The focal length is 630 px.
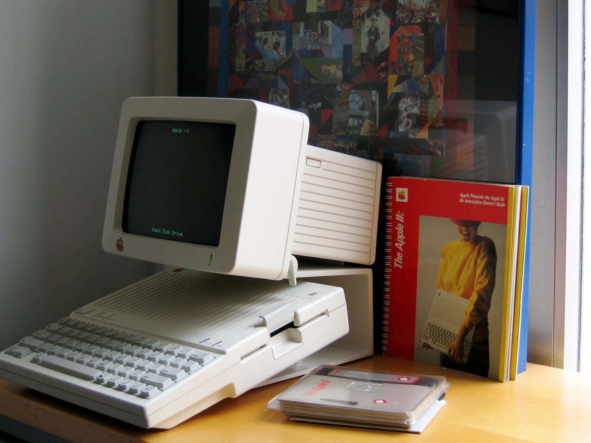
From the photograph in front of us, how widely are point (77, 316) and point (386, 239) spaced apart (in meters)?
0.56

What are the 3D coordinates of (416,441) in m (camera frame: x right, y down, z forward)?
(0.15, 0.28, 0.80)

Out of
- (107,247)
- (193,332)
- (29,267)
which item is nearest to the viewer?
(193,332)

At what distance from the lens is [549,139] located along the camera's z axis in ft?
3.70

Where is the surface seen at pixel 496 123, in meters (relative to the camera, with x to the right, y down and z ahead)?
(0.35, -0.17, 1.10)

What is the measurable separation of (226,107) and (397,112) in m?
0.41

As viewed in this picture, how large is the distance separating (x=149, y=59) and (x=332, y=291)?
0.80m

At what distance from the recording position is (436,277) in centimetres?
111

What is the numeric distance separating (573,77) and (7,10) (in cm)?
106

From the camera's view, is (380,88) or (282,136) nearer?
(282,136)

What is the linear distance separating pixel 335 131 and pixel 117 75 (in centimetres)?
53

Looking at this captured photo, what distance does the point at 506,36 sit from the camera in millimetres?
1076

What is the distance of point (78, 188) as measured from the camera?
1364 mm

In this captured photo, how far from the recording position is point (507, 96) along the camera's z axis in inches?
42.5

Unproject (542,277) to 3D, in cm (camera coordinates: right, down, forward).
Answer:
(45, 10, 114)

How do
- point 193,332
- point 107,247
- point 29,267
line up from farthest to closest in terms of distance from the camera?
point 29,267 → point 107,247 → point 193,332

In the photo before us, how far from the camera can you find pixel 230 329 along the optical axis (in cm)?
92

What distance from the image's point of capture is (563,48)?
1114mm

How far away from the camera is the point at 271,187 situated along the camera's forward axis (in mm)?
918

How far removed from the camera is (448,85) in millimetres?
1143

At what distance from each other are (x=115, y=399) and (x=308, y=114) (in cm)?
73

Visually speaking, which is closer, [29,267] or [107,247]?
[107,247]

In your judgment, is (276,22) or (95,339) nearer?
(95,339)
